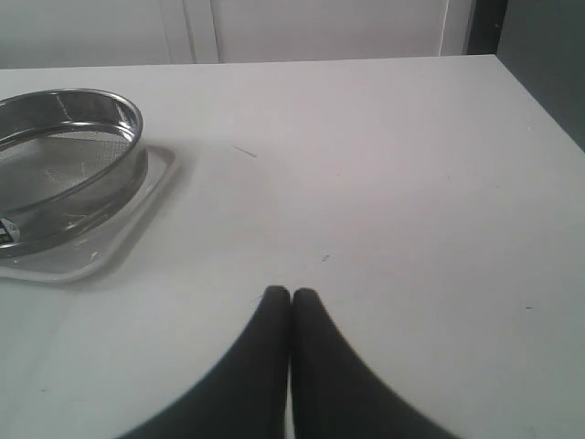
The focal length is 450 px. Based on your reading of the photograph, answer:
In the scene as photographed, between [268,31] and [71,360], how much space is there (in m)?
0.68

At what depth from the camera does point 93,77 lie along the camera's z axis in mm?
682

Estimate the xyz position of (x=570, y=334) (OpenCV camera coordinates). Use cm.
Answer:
(17.3, 8.3, 28.1)

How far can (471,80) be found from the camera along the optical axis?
1.935ft

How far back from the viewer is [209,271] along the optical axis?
0.34 m

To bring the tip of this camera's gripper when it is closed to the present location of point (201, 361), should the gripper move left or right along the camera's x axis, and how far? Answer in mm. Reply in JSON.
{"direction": "left", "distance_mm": 55}

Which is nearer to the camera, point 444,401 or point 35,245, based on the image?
point 444,401

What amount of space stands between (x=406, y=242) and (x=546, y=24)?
38.3cm

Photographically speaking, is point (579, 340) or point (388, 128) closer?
point (579, 340)

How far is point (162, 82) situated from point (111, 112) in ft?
0.62

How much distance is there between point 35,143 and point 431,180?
41.7 centimetres

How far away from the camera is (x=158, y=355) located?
0.940 ft

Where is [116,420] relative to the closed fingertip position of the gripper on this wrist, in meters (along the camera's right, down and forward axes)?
(-0.097, 0.092, 0.134)

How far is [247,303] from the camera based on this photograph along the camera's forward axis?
0.32m

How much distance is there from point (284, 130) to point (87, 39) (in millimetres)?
546

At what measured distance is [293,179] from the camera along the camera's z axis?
432 mm

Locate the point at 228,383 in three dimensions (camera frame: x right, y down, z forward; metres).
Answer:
(-0.010, 0.030, 0.073)

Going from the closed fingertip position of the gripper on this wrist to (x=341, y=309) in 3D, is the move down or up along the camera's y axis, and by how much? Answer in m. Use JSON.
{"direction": "down", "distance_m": 0.043}

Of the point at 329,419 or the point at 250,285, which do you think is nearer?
the point at 329,419

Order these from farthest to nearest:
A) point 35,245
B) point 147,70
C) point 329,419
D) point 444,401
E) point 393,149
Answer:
point 147,70 > point 393,149 > point 35,245 > point 444,401 > point 329,419

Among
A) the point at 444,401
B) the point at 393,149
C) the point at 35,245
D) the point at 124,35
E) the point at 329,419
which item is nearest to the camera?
the point at 329,419

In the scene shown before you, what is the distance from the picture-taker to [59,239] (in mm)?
370

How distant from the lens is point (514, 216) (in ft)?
1.22

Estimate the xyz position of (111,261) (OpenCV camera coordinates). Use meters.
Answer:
(-0.142, 0.049, 0.360)

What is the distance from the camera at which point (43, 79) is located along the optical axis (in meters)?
0.69

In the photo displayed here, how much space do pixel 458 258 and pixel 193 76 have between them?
0.48 meters

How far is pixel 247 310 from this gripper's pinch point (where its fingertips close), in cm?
19.7
